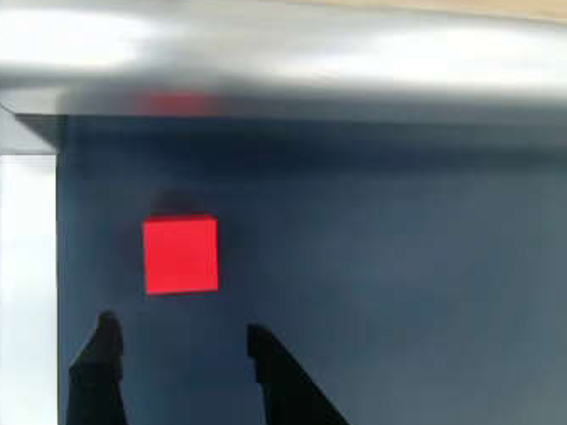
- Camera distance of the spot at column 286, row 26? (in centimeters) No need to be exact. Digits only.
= 11
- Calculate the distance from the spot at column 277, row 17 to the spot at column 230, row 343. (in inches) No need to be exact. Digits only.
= 6
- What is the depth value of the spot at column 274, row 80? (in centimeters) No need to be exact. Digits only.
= 11
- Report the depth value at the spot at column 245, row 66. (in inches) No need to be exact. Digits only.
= 4
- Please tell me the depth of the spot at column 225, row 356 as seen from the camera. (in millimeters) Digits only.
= 189
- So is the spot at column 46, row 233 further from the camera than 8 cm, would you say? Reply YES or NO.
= YES
